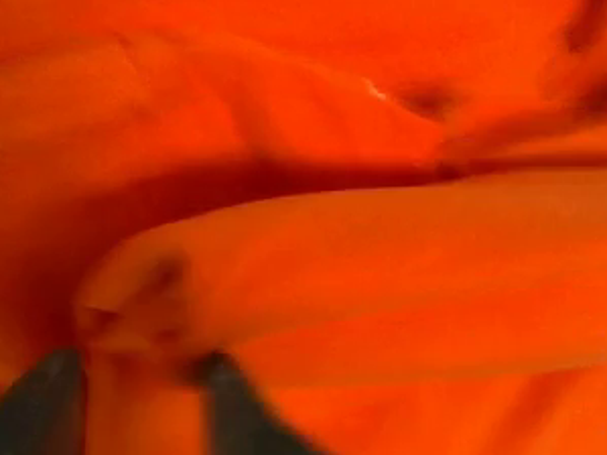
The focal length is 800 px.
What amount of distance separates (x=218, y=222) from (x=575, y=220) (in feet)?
0.28

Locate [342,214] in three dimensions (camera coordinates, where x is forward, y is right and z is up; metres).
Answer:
(0.179, 0.008, 0.003)

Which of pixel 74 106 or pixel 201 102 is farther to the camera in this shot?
pixel 201 102

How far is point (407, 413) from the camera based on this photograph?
0.770 feet

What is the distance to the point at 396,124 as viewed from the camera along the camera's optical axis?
0.721 ft

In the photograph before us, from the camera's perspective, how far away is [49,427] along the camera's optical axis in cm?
10.4

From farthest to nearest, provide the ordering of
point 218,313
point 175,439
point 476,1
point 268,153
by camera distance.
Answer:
point 476,1 > point 268,153 > point 175,439 > point 218,313

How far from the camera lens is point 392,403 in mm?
230

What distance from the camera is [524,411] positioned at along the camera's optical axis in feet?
0.87

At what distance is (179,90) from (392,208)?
55mm

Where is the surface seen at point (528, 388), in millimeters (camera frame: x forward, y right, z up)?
(262, 70, -51)

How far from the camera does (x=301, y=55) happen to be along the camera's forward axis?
203 mm

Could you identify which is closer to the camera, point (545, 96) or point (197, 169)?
point (197, 169)

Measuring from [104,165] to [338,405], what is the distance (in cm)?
9.2

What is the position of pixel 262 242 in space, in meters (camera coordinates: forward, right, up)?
(0.168, -0.009, -0.003)

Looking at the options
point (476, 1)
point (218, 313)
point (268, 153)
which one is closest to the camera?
point (218, 313)

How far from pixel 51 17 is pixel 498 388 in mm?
170

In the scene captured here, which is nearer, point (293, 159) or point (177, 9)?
point (177, 9)

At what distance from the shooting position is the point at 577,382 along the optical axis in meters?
0.27

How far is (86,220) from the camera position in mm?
180

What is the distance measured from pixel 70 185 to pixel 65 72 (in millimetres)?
26

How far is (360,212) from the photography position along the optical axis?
7.12 inches

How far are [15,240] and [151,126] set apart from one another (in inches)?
1.60
